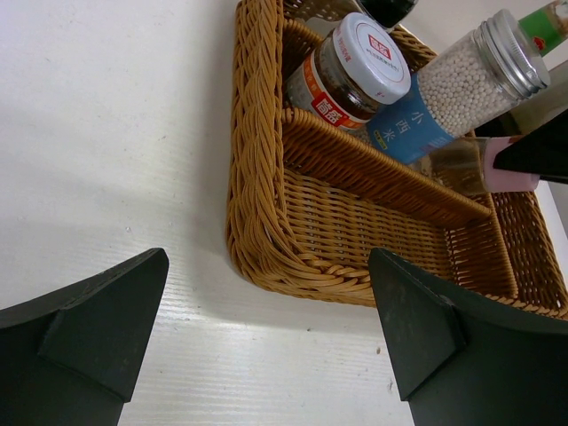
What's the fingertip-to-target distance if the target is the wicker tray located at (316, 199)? 5.4 in
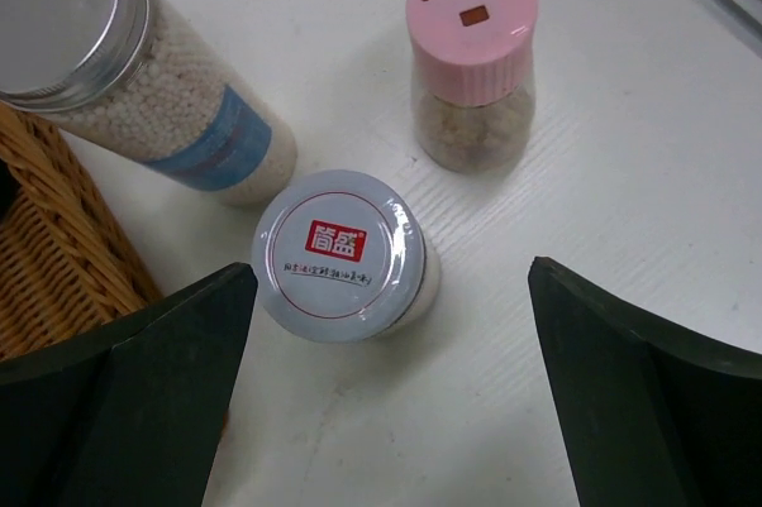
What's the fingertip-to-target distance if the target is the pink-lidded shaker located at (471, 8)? 3.8 in
